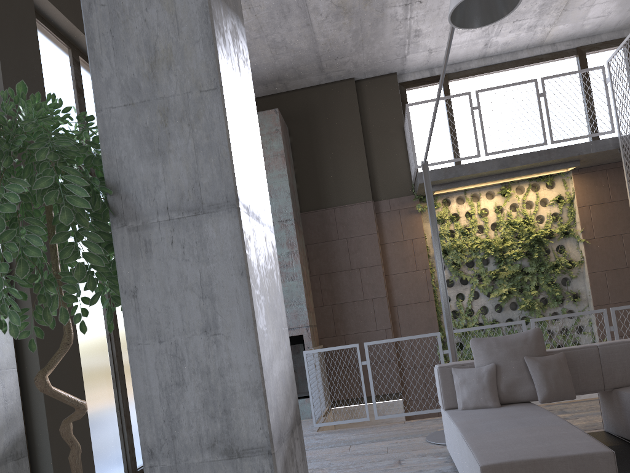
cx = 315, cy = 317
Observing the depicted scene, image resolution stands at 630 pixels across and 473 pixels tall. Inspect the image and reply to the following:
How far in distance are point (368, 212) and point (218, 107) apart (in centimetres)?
705

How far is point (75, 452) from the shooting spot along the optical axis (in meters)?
1.91

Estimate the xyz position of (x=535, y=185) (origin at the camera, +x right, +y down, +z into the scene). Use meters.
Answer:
(3.48, -2.09, 8.50)

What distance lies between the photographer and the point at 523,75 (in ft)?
27.8

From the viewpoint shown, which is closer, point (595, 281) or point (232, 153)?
point (232, 153)

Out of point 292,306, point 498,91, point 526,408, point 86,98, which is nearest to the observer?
point 526,408

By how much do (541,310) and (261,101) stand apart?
5547 mm

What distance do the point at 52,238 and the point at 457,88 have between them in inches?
328

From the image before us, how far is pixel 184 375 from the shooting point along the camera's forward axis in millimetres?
1606

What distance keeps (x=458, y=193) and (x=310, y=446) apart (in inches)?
193

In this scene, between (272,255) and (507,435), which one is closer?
(272,255)

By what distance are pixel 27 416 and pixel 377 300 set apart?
223 inches

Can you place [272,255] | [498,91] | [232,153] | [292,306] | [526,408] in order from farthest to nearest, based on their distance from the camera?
[498,91], [292,306], [526,408], [272,255], [232,153]

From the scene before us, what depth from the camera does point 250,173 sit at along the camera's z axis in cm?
180

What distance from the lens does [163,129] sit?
162cm

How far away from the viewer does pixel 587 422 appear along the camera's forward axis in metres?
5.11

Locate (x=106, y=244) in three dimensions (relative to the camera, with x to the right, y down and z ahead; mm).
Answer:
(-704, -248, 1819)

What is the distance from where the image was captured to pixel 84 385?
4553 mm

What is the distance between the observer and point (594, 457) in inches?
105

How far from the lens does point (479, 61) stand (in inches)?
336

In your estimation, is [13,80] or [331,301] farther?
[331,301]

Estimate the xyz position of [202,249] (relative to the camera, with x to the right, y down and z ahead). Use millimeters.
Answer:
(-333, -202, 1601)

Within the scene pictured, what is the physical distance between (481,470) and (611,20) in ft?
26.6
